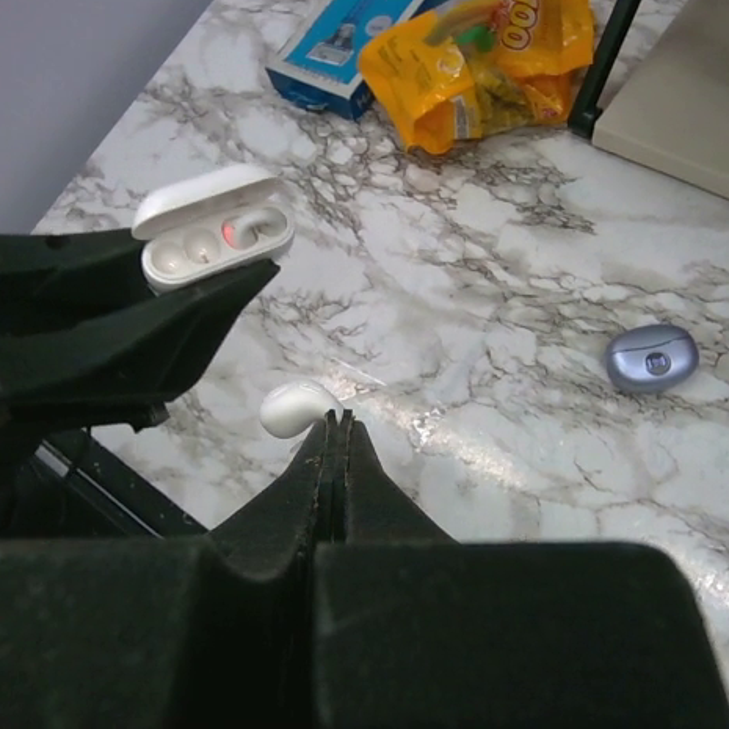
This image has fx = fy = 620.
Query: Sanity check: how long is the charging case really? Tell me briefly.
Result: Roughly 2.4 inches at its longest.
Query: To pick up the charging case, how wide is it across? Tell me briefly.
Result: Around 1.5 inches, I'd say.
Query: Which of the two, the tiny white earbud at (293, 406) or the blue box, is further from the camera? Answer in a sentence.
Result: The blue box is the farther one.
